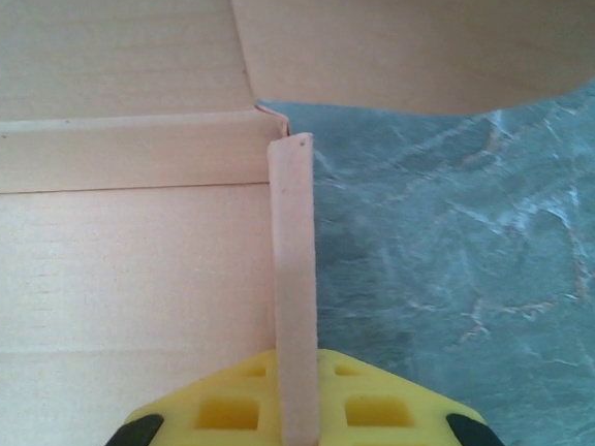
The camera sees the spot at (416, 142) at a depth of 121 mm.
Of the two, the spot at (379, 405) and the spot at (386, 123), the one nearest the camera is the spot at (379, 405).
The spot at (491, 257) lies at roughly 116 mm from the camera.
